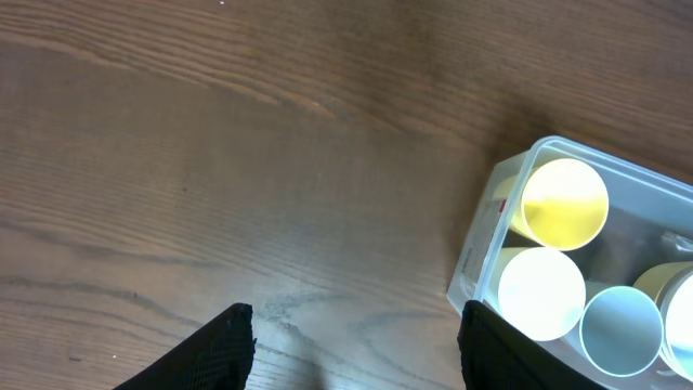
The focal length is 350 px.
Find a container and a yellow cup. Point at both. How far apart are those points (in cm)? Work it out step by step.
Container: pixel (651, 199), depth ≈ 33.4 cm
Yellow cup: pixel (559, 217), depth ≈ 32.3 cm
Gap in the image plane ≈ 9.7 cm
Depth gap = 33.4 - 32.3 = 1.1 cm
Straight-line distance = √(gap in the image plane² + depth gap²) = √(9.7² + 1.1²) = 9.8 cm
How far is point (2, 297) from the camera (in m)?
0.363
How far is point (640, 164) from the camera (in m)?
0.393
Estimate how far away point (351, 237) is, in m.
0.379
